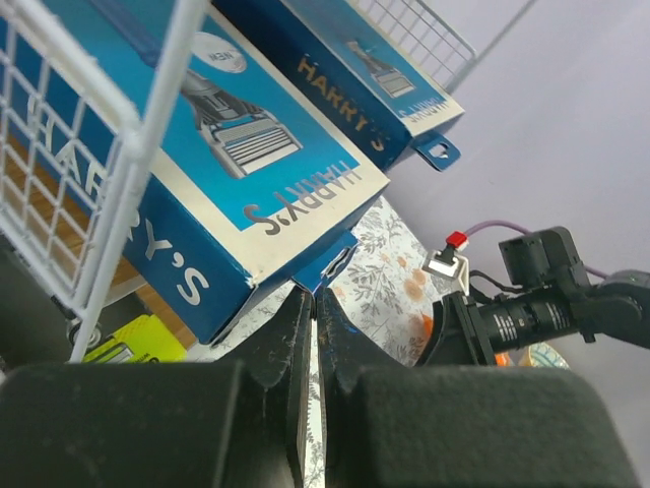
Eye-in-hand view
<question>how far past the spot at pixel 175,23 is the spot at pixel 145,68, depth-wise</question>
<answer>It's 7.6 cm farther away.</answer>
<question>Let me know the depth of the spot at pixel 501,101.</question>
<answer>About 64.1 cm.</answer>
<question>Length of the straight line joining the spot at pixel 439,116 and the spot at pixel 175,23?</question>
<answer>roughly 23.7 cm</answer>
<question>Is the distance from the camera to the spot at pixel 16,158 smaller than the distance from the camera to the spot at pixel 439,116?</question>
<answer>yes</answer>
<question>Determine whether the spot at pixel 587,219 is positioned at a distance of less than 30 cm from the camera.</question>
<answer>no</answer>
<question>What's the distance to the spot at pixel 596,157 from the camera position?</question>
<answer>58.2 cm or so.</answer>
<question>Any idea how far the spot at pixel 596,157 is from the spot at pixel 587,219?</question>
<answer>Looks like 9.4 cm.</answer>
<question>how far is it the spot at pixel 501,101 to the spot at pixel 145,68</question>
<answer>They're about 64.1 cm apart.</answer>
